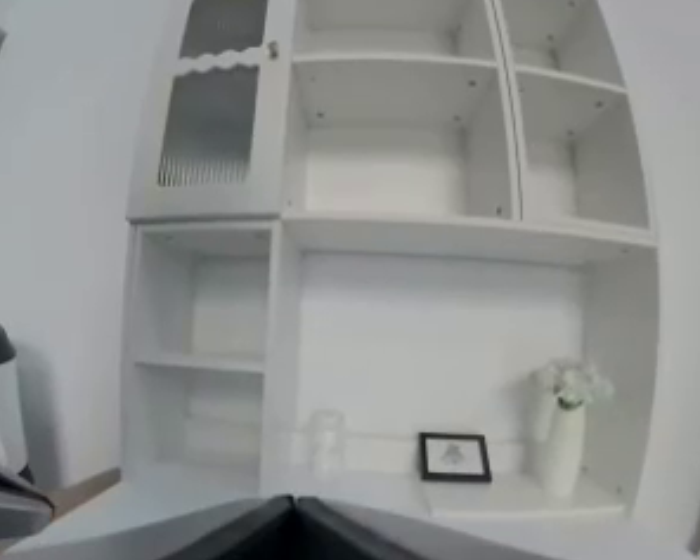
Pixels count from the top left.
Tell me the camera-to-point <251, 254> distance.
about 0.787 meters
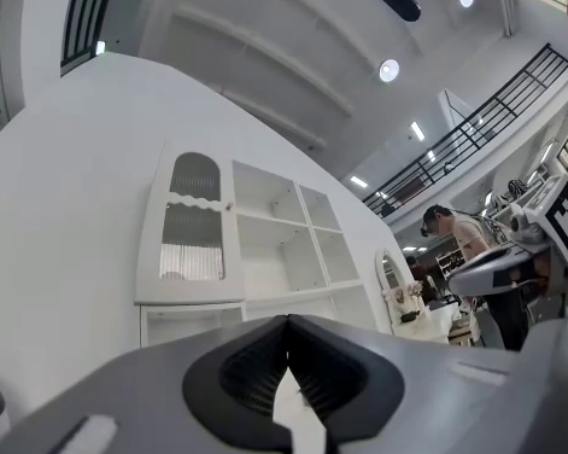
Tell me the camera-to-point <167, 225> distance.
about 0.479 meters
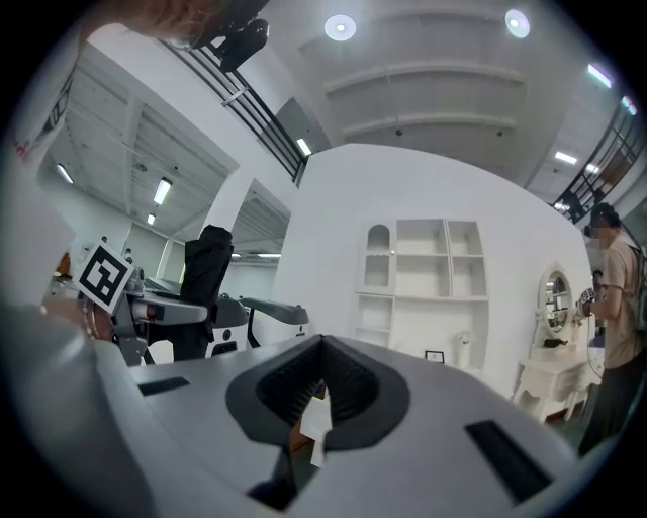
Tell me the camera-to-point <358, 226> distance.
about 1.614 meters
